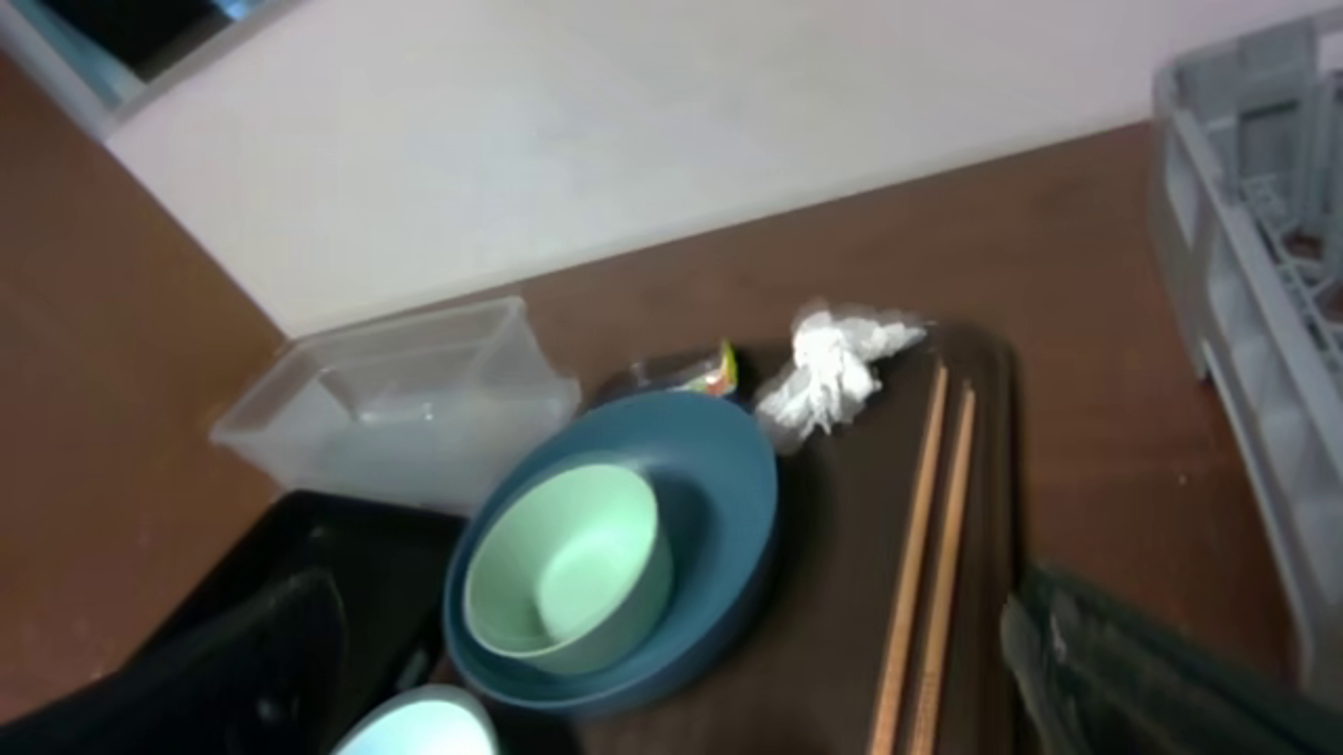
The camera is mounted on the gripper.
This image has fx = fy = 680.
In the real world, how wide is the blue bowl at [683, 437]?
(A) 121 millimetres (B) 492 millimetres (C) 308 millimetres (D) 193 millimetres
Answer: (D) 193 millimetres
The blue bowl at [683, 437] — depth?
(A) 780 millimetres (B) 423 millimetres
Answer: (B) 423 millimetres
